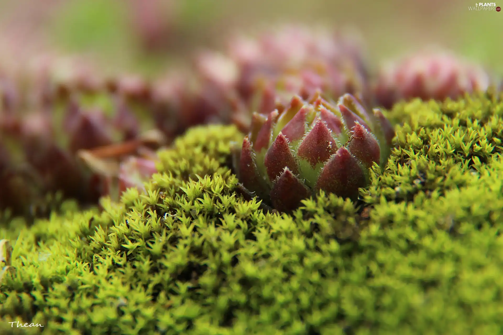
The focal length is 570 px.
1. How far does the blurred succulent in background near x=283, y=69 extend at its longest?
About 1.8 in, I think.
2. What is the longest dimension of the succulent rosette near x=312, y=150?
Estimated 1.1 in.
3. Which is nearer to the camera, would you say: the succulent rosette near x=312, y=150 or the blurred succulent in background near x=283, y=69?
That's the succulent rosette.
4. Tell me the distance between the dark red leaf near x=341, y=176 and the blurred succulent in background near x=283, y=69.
Around 2.8 in.
